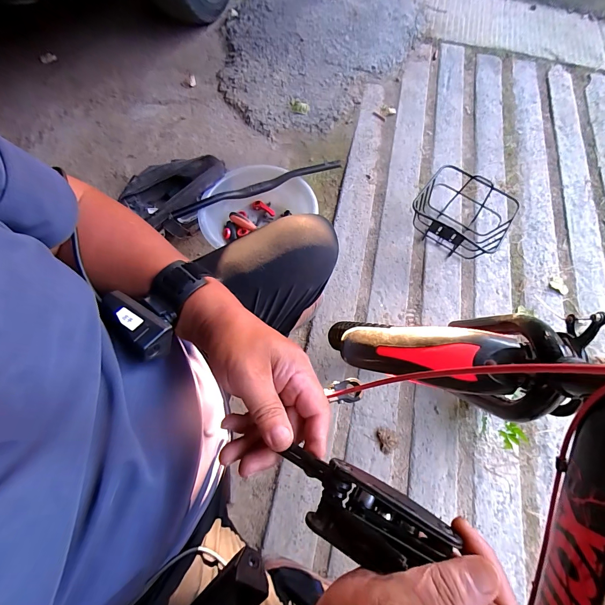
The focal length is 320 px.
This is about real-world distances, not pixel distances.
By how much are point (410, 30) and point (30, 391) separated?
1776 millimetres

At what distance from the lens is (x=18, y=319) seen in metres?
0.19

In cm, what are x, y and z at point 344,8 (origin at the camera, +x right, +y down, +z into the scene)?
(17.8, -124.4, 134.5)

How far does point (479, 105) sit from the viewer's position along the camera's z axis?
1.24 meters

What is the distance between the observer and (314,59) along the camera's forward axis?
1303mm

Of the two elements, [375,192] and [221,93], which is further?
[221,93]

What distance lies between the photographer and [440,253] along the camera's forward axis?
99.4 centimetres

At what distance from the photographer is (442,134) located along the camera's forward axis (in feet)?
3.88

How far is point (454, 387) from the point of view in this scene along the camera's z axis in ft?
1.23

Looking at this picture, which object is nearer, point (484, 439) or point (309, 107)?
point (484, 439)

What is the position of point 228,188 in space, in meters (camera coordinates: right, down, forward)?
(-0.223, -0.345, 0.962)

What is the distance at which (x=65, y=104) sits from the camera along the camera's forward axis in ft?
3.97

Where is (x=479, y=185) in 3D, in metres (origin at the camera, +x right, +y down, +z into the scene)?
(0.598, -0.394, 1.072)

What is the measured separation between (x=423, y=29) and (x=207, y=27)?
95.8 centimetres

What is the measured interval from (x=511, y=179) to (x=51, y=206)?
1315 mm

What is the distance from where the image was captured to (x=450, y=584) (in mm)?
168

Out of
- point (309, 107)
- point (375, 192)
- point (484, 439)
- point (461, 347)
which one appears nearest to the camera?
point (461, 347)

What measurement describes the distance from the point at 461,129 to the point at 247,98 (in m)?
0.83

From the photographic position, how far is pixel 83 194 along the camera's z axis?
309 millimetres

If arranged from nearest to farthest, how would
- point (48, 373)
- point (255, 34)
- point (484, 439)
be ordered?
point (48, 373) → point (484, 439) → point (255, 34)

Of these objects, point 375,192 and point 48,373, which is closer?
point 48,373

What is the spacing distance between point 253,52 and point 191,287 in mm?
1496

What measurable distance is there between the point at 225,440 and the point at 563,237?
1.19m
